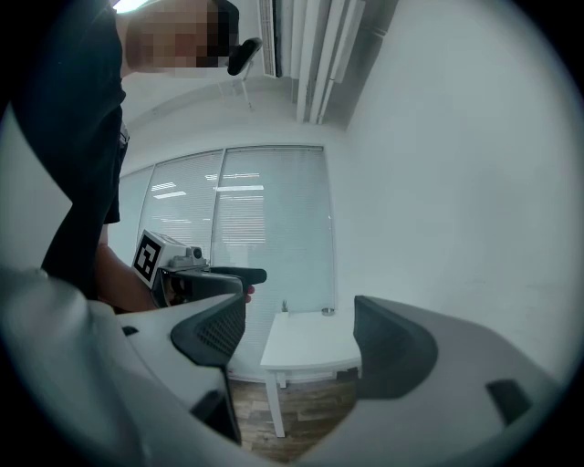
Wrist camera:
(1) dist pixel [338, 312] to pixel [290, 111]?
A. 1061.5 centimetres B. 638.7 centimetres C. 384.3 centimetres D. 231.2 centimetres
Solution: D. 231.2 centimetres
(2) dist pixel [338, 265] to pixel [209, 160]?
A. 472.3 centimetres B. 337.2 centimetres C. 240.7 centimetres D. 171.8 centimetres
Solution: D. 171.8 centimetres
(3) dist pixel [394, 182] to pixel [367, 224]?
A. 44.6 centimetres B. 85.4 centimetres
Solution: A. 44.6 centimetres
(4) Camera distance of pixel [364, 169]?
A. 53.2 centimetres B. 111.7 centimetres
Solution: B. 111.7 centimetres
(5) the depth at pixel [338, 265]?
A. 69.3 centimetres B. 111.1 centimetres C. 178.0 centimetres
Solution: B. 111.1 centimetres
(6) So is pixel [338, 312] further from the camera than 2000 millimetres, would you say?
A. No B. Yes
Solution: A. No
